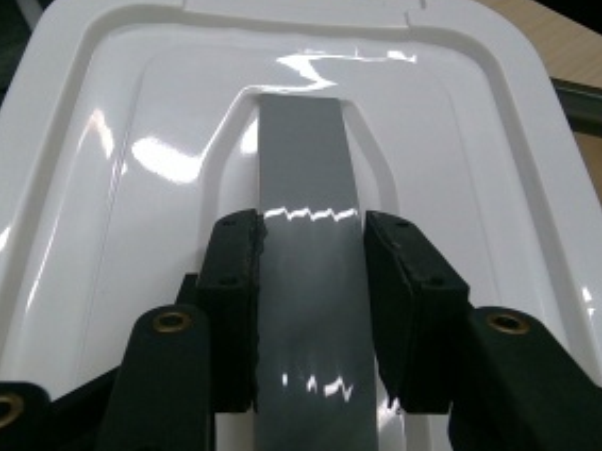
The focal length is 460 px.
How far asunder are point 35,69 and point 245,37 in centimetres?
6.9

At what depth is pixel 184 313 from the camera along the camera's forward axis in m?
0.071

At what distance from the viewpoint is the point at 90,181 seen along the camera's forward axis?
0.381 feet

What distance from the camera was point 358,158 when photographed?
0.441 ft

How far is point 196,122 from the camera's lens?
136mm

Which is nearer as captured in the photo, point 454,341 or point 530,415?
point 530,415

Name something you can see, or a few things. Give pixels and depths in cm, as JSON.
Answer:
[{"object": "grey handle", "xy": [305, 158], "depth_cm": 11.1}]

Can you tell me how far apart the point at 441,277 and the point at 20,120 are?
102 mm

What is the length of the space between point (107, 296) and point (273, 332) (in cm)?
3.9

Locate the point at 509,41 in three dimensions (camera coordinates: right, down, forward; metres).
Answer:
(0.073, -0.065, 0.167)

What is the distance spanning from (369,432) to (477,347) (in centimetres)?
2.8

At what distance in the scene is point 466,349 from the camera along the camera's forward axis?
0.071 m

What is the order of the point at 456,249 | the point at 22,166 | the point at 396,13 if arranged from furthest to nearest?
the point at 396,13 → the point at 456,249 → the point at 22,166

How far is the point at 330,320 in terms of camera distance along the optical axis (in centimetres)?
9.2

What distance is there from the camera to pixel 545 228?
0.414 ft

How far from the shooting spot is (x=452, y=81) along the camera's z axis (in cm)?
16.3

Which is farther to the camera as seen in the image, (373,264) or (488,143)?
(488,143)

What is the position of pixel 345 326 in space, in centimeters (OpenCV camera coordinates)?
(0.9, 2.0, 9.2)
